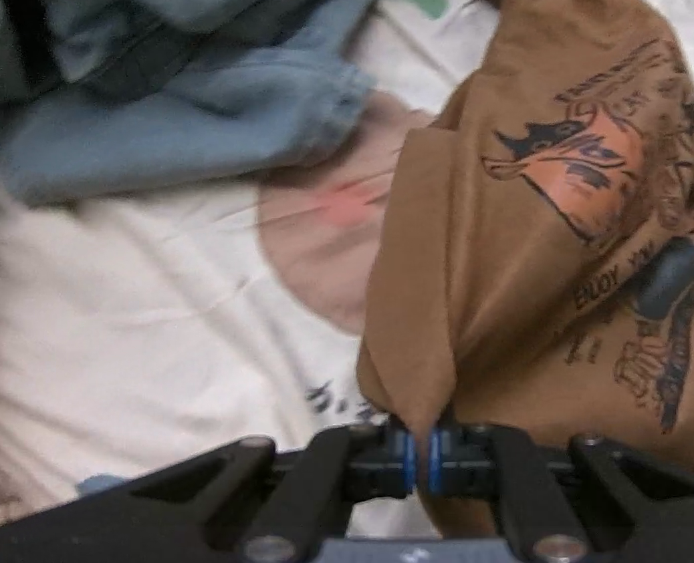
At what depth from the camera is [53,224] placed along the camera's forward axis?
0.259 m

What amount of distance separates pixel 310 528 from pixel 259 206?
0.243 meters

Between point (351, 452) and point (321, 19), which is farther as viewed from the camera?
point (321, 19)

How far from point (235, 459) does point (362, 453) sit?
0.027 meters

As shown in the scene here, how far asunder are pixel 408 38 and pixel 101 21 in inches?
8.76

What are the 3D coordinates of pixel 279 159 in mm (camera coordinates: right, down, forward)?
(-40, -69, 275)

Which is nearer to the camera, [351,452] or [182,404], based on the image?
[351,452]

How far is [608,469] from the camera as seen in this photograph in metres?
0.073

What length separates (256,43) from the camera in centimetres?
31.2

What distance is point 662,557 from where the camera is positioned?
0.047m

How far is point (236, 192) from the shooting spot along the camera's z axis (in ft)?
0.940

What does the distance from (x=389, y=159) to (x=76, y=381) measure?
23.4cm

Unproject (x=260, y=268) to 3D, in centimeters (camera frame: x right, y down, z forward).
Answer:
(-4.9, -0.7, 27.7)

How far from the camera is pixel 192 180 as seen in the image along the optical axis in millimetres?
273

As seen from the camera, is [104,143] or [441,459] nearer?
[441,459]

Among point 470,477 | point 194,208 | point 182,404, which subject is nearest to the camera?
point 470,477

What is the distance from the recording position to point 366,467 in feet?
0.306

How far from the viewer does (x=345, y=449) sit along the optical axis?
0.093 m

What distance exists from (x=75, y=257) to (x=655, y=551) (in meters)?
0.291

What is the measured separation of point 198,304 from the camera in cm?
26.0

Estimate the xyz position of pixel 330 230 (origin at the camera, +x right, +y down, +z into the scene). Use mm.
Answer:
(-10, -30, 293)

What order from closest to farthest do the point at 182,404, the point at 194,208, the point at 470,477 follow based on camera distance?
the point at 470,477 < the point at 182,404 < the point at 194,208

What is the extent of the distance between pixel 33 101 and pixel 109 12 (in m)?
0.085
